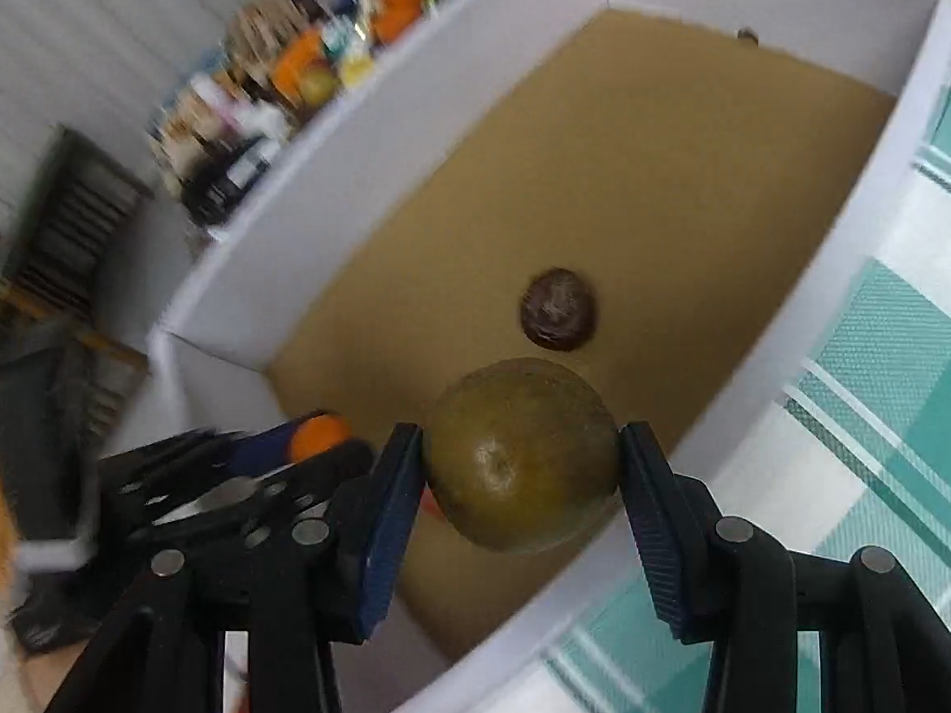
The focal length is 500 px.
Looking through the camera, the greenish-brown round fruit is about 10.3 centimetres away.
A gripper closing on the greenish-brown round fruit needs an opening of about 4.6 centimetres.
